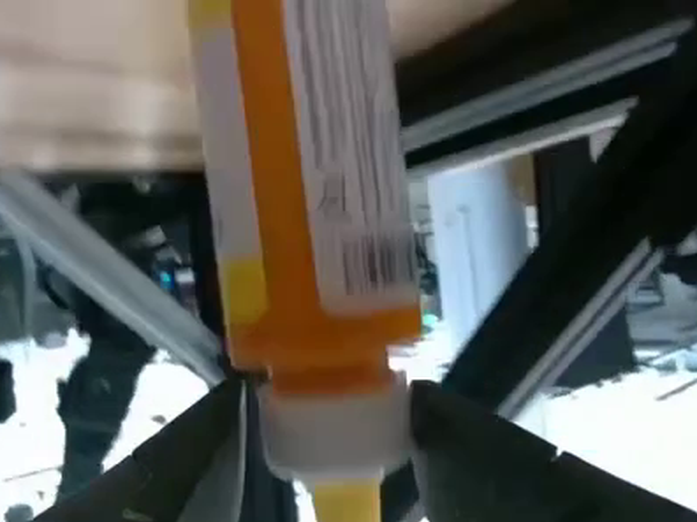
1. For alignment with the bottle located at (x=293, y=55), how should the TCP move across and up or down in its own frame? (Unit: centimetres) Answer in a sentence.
Move the gripper 0.9 cm left and 6.2 cm up.
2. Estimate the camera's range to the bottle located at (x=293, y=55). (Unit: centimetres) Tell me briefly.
Looks like 8.4 cm.
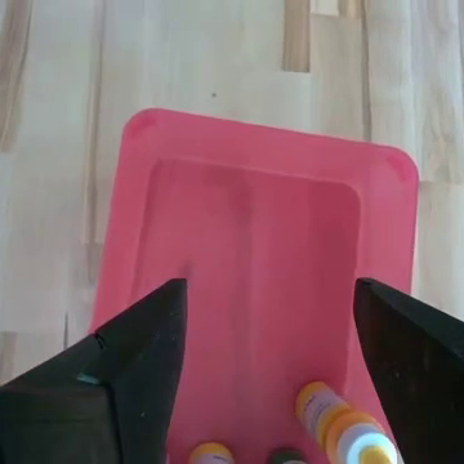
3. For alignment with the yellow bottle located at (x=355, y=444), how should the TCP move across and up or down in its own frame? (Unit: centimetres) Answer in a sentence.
Move the gripper 4.8 cm right and 12.0 cm down.
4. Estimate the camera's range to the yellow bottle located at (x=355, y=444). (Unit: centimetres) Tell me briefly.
Looks like 21.3 cm.
